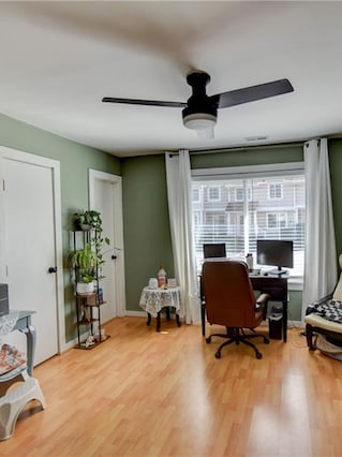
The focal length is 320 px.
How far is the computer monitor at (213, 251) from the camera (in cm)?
428.1
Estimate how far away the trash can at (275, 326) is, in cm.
375.6
